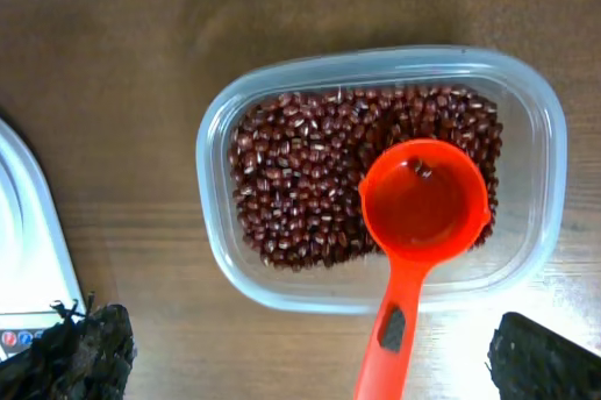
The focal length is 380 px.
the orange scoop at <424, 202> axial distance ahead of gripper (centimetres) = 10.1
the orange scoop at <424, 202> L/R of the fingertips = right
